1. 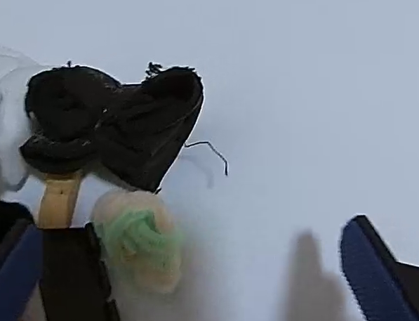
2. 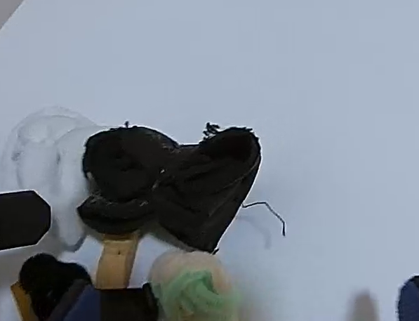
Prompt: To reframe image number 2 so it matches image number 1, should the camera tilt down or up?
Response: down

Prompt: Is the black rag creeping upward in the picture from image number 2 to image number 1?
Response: yes

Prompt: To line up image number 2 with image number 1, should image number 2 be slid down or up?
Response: up

